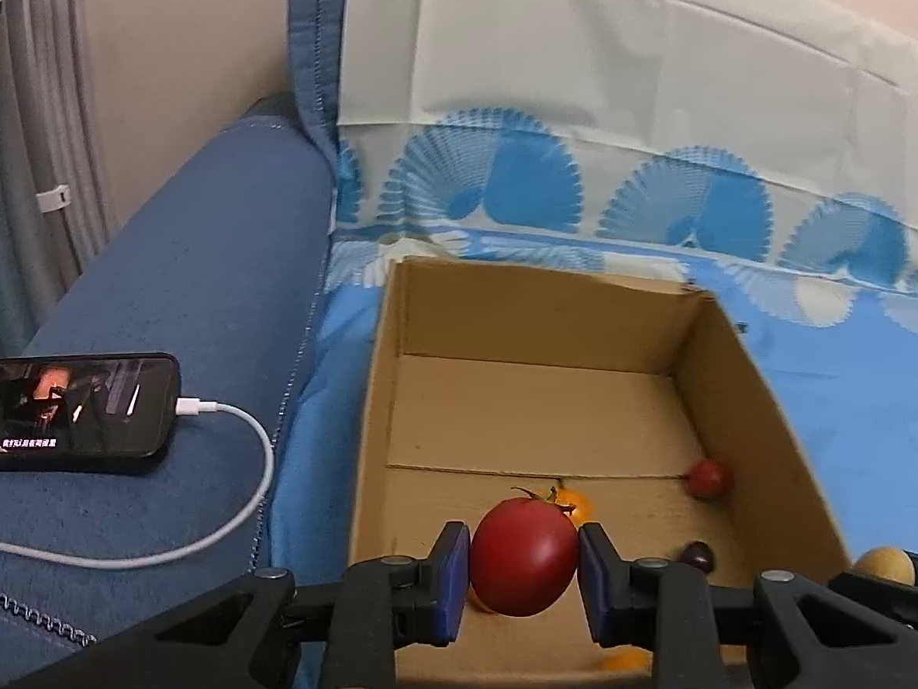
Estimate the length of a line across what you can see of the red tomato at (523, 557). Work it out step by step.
Real span: about 3.1 cm
Endpoints: (523, 498), (523, 615)
Span in the image = 615 - 498 = 117 px
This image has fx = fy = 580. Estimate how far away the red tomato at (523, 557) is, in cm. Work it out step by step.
Distance = focal length * real span / span in the image = 580 * 3.1 / 117 = 15.4 cm
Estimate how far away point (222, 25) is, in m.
0.666
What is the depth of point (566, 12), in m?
0.600
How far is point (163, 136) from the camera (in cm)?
76.7
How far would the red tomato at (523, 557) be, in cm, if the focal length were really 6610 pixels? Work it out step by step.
Distance = focal length * real span / span in the image = 6610 * 3.1 / 117 = 175.1 cm
